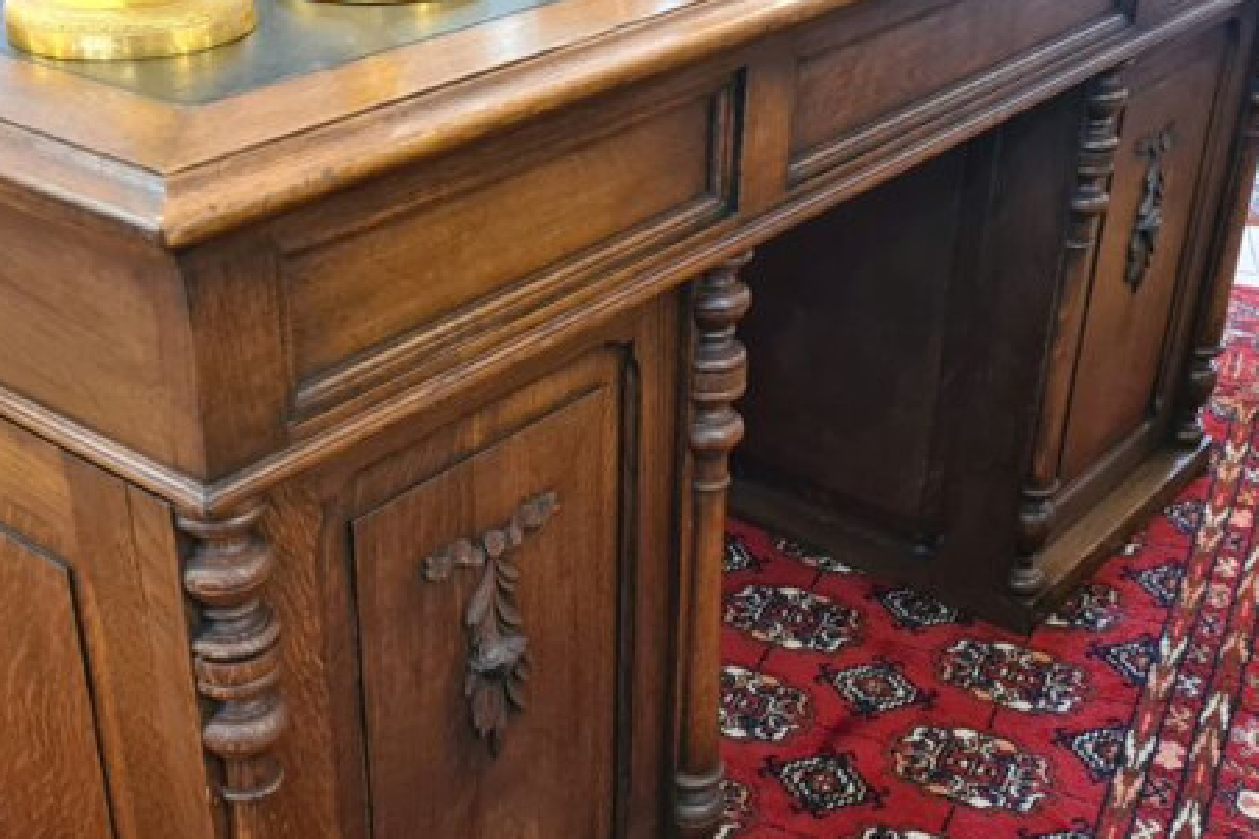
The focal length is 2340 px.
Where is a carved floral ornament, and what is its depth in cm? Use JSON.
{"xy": [494, 617], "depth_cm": 168.8}
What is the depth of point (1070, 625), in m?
2.544
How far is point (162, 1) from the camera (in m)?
1.421
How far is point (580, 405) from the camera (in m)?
1.693
